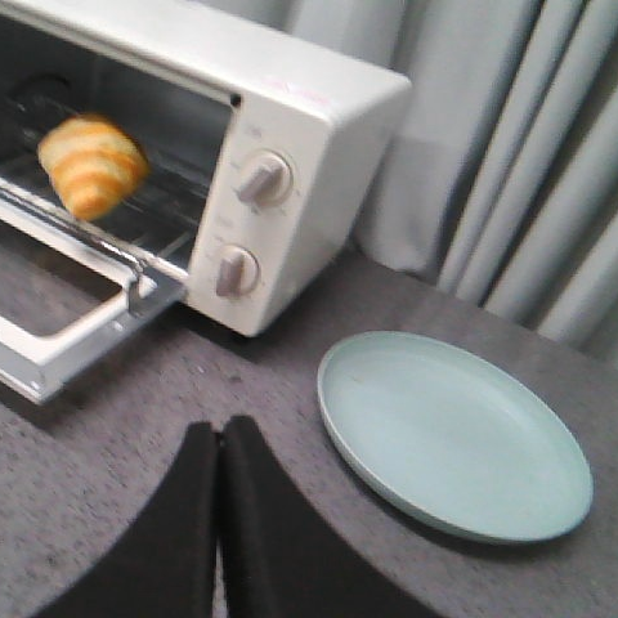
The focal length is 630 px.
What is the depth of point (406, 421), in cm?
47.7
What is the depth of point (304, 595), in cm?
6.3
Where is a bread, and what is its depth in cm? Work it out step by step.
Pixel: (95, 166)
Edge pixels: (55, 190), (125, 134)
Apparent size = √((125 - 55)² + (190 - 134)²) = 90 px
Physical size ≈ 7.1 cm
Distance = focal length × physical size / apparent size = 630 × 7.1 / 90 = 49.7 cm
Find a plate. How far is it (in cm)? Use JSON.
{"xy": [442, 431], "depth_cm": 47.7}
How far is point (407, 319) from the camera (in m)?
0.611
